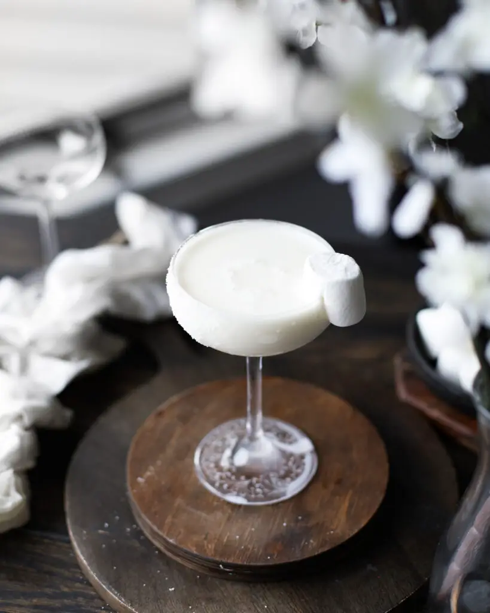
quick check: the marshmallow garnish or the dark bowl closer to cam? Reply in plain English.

The marshmallow garnish, by the look of it.

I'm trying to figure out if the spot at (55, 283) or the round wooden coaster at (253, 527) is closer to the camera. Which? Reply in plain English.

The round wooden coaster at (253, 527), I think.

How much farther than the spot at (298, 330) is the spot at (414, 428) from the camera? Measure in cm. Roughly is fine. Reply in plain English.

13 cm, approximately.

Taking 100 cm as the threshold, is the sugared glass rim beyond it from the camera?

no

